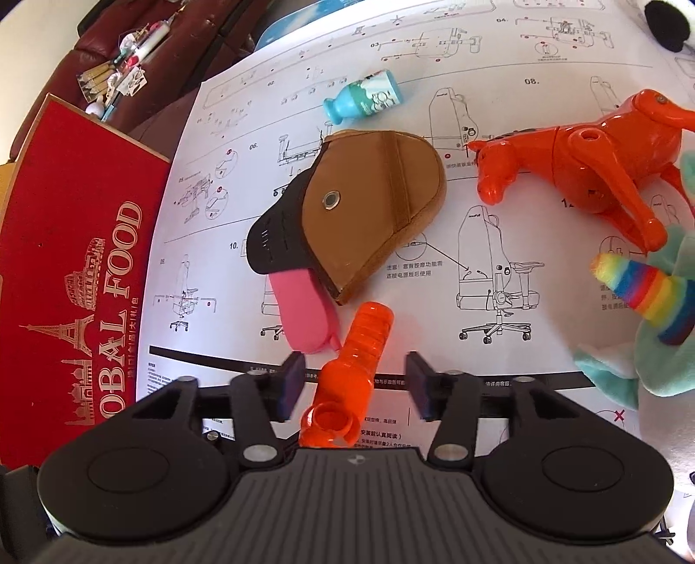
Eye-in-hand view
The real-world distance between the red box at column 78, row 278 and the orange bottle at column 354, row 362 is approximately 34.2 centimeters.
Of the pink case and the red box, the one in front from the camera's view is the pink case.
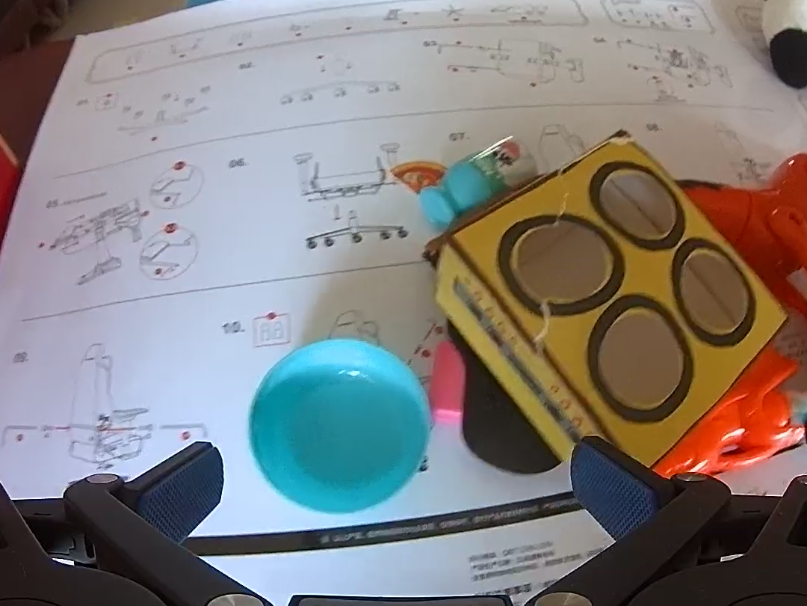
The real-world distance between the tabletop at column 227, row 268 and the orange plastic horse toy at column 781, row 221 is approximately 28.7 centimeters.
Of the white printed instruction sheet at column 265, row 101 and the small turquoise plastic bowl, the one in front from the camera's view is the small turquoise plastic bowl.
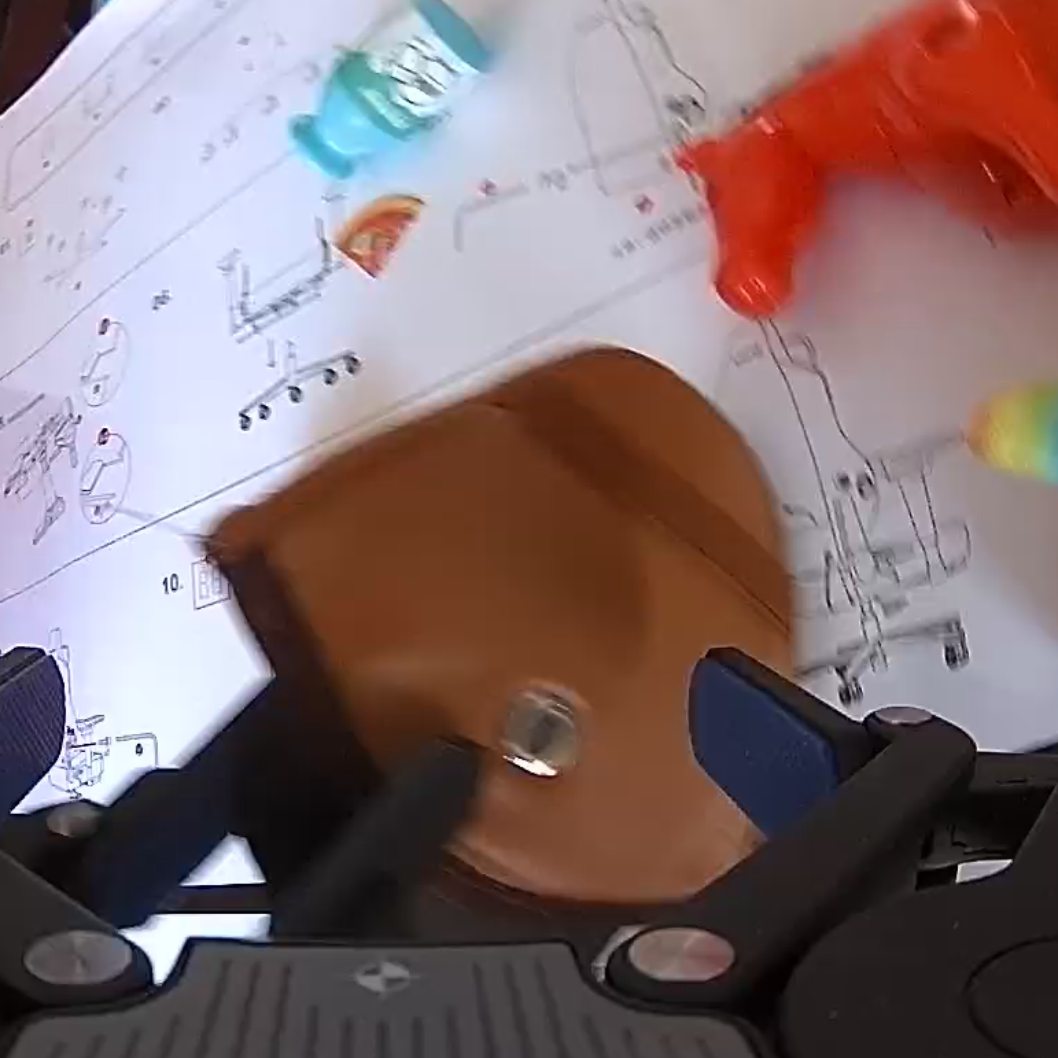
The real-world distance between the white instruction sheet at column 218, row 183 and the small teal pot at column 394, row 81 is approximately 11.4 centimeters.
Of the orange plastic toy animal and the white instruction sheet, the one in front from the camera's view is the orange plastic toy animal.
